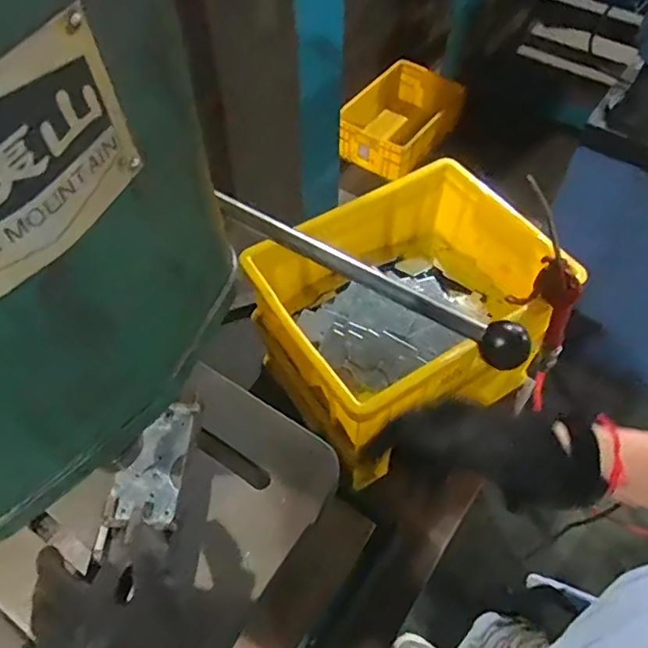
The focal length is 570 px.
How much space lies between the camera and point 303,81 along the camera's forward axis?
1.086 metres

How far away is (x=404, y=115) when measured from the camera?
2614mm

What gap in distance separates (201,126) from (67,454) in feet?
3.963

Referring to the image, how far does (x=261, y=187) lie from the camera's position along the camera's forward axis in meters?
1.326

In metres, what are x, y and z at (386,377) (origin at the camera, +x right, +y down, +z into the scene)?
(0.076, 0.064, 0.687)

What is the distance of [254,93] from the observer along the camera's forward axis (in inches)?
46.22

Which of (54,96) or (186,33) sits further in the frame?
(186,33)

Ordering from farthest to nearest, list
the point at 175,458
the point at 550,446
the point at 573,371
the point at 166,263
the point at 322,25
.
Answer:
1. the point at 573,371
2. the point at 322,25
3. the point at 175,458
4. the point at 550,446
5. the point at 166,263

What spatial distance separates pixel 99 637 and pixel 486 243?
650mm

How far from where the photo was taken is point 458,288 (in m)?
0.777

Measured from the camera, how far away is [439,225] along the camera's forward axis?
0.851 meters

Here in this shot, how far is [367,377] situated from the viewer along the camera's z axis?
2.248ft

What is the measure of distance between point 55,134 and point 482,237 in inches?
28.31

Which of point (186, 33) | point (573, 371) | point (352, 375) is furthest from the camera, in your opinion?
point (573, 371)

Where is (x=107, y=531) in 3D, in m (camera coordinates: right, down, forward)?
(-0.166, 0.158, 0.436)

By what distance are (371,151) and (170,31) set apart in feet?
3.780

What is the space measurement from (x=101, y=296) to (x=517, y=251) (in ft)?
2.172

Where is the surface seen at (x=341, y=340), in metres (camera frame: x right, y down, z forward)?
(0.022, 0.021, 0.701)

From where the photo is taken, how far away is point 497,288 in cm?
79.6

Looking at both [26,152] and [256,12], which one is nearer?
[26,152]

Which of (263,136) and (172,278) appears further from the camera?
(263,136)

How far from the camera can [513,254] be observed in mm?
757

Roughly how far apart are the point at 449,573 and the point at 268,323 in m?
1.001
